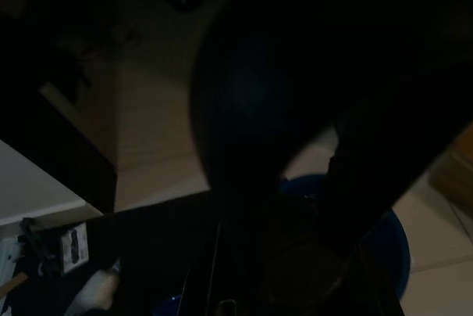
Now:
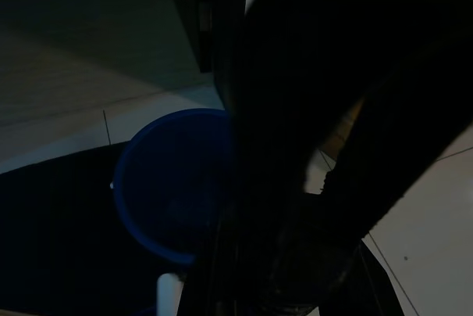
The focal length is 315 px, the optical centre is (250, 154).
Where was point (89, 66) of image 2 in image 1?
hidden
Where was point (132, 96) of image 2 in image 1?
hidden
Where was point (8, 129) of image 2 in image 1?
[164, 163]
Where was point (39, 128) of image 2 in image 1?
[186, 164]
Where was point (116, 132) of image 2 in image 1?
hidden
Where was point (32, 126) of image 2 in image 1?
[181, 161]
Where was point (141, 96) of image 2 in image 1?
hidden
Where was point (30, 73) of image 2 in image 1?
[180, 114]
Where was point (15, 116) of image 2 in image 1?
[169, 153]
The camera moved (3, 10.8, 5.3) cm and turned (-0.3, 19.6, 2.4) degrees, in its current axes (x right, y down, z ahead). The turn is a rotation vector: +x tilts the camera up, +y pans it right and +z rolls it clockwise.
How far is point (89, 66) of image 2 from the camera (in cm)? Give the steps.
In image 1: hidden, so can't triangulate
Depth ≈ 92.4 cm
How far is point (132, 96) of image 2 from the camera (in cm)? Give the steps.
In image 1: hidden, so can't triangulate
Depth ≈ 88.0 cm
